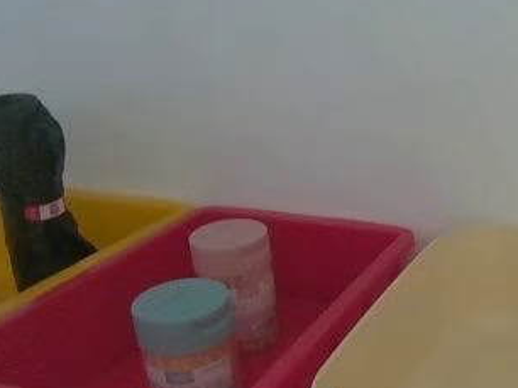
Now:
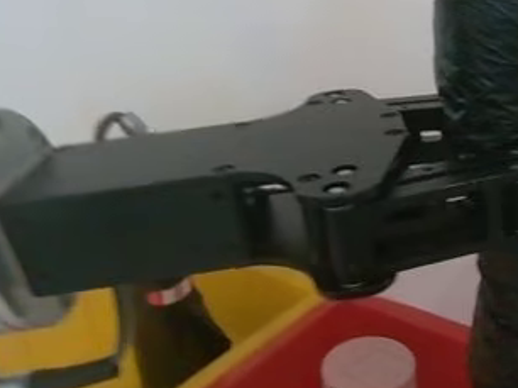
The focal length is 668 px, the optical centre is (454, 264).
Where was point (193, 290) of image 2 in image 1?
[67, 211]
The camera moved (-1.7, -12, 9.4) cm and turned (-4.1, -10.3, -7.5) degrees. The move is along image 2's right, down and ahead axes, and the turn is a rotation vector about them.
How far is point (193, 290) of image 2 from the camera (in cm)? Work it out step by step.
In image 1: (67, 211)
Lens distortion: small
Corrected for the turn = (67, 211) rotated by (4.1, 10.3, 7.5) degrees = (223, 129)
Shift in y = 129 - 290 = -161 px
Pixels from centre = 129 - 264 = -135 px
Depth = (focal length * move down - pixels from centre * move ahead) / shift = (668 * (-12) - (-135) * 9.4) / (-161) = (-8016 - (-1269)) / (-161) = -6747 / (-161) = 41.9 cm
